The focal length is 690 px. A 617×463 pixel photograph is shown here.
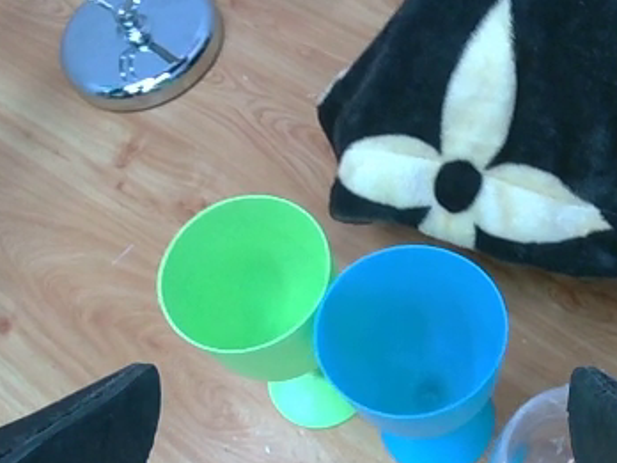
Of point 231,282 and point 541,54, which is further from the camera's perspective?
point 231,282

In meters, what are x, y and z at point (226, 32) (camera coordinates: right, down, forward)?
(-0.072, -0.178, 0.652)

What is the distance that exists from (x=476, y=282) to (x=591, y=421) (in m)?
0.186

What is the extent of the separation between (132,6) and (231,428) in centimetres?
38.7

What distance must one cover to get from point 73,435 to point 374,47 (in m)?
0.354

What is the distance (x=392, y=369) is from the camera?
0.347m

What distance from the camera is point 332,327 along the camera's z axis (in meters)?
0.317

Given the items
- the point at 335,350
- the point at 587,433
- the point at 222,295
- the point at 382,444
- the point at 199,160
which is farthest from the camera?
the point at 199,160

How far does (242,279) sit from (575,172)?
185 mm

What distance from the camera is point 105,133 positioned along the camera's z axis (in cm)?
62.6

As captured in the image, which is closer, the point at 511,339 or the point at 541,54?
the point at 541,54

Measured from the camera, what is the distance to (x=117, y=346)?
0.522 m

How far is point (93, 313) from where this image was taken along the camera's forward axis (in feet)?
1.774

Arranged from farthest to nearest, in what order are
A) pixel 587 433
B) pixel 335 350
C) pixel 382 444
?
pixel 382 444 → pixel 335 350 → pixel 587 433

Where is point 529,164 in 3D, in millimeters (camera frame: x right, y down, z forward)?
(114, -35, 349)

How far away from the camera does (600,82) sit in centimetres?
31.8

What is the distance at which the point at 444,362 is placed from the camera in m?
0.349

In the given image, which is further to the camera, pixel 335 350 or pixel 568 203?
pixel 568 203

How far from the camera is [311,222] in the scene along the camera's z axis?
34.0 centimetres

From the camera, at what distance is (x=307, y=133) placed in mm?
576

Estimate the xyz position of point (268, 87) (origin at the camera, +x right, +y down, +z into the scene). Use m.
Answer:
(-0.032, -0.121, 0.609)

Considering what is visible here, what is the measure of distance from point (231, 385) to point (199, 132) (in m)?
0.227

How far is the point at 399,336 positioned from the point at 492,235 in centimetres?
7.3
